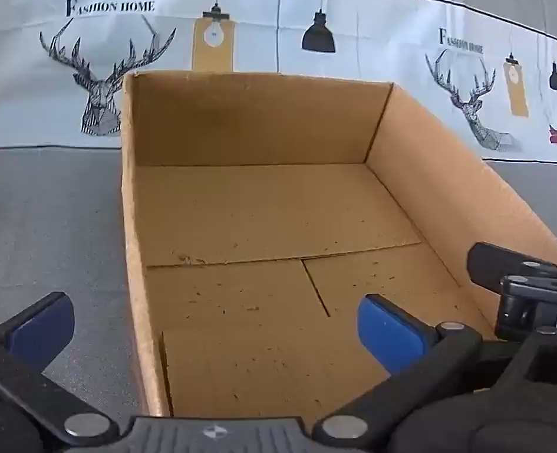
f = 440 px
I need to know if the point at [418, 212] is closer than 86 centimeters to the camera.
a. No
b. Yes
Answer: b.
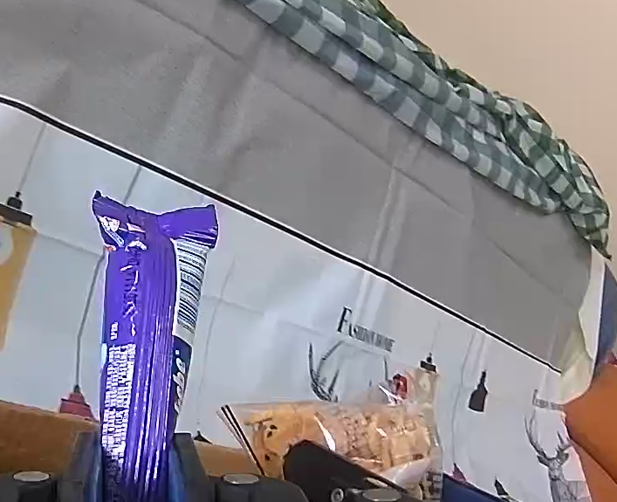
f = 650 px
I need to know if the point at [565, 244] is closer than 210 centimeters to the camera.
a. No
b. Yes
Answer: b.
